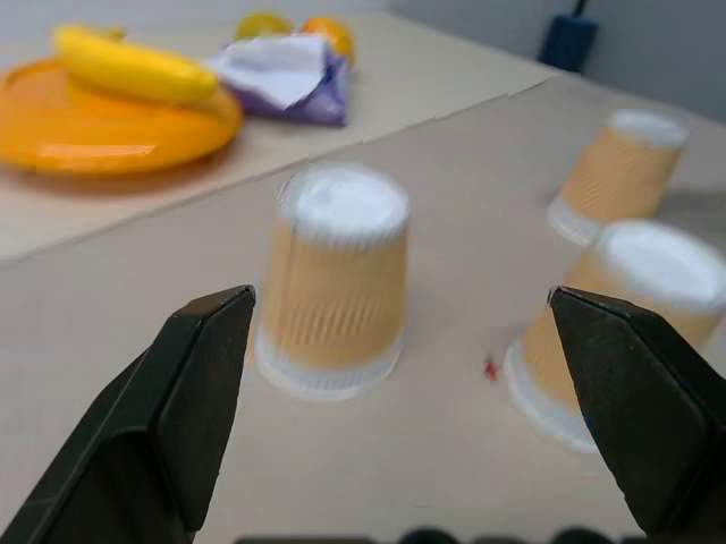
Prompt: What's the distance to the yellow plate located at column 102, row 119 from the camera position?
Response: approx. 293 millimetres

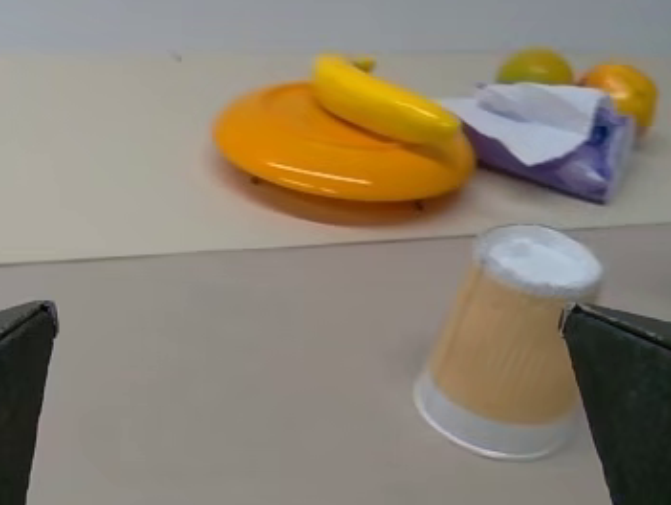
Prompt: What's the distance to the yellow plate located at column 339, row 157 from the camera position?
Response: approx. 493 millimetres

